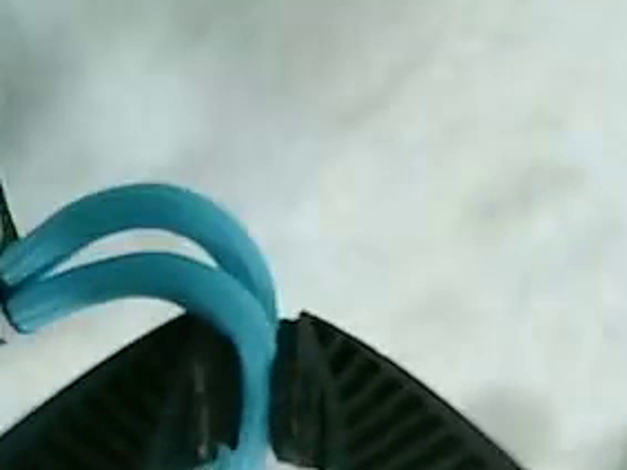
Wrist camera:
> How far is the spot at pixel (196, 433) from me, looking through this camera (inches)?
4.8 in
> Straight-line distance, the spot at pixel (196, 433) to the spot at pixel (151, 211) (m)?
0.030 m
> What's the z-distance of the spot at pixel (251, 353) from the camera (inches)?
5.0 in
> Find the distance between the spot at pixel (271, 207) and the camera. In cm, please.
15.9 cm
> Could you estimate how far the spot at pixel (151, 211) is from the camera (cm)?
13.2 cm
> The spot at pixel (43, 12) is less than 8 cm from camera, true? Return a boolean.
False
